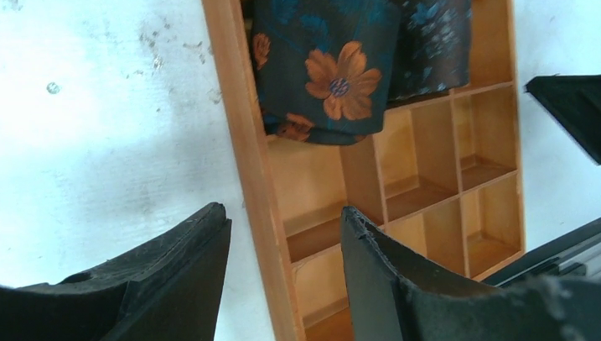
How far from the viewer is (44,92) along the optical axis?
20.3 cm

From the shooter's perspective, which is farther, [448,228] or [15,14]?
[448,228]

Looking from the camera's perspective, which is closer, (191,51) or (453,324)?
(453,324)

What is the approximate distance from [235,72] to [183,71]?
0.139 feet

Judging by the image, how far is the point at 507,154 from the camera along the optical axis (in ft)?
1.154

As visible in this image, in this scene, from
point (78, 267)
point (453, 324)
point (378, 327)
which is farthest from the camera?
point (78, 267)

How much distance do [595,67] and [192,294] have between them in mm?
609

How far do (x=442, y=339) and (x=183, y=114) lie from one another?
223 millimetres

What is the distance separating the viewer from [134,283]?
0.069 m

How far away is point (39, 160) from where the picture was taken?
0.206 metres

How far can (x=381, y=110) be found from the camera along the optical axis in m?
0.202

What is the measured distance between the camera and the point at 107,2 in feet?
0.701

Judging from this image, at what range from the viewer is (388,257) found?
89mm

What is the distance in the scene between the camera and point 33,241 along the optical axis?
208 mm

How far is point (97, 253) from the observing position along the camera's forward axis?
225mm

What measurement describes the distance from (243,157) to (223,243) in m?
0.116

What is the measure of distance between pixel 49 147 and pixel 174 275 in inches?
6.82

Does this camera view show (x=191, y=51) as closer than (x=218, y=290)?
No

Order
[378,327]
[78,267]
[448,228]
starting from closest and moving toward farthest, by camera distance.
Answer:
[378,327]
[78,267]
[448,228]

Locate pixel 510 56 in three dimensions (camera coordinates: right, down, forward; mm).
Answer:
(188, -102, 326)

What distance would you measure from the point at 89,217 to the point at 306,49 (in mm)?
165

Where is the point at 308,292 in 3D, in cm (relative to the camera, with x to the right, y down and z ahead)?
(0.7, 10.1, 30.2)

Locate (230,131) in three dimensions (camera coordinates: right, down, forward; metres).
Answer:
(-0.049, -0.028, 0.257)
